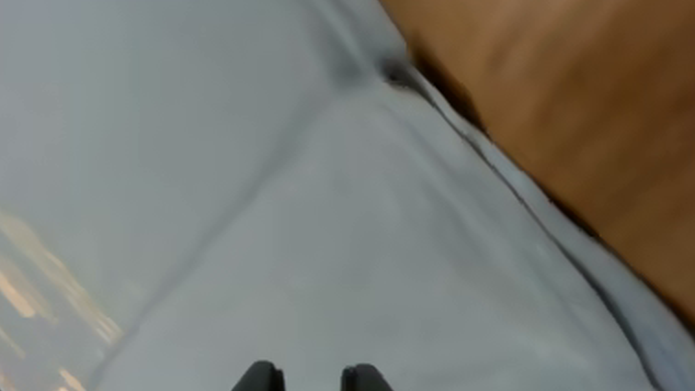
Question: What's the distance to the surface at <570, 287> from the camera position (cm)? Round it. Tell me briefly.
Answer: The range from the camera to the surface at <570, 287> is 19 cm.

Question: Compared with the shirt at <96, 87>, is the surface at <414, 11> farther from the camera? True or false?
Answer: false

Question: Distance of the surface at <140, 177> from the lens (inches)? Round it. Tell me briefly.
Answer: The surface at <140, 177> has a depth from the camera of 10 in.

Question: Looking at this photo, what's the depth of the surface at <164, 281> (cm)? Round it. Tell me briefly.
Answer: The z-distance from the camera to the surface at <164, 281> is 29 cm.

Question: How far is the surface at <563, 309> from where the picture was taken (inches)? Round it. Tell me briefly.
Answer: From the viewpoint of this photo, the surface at <563, 309> is 8 in away.

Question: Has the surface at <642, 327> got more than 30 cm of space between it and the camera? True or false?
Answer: false

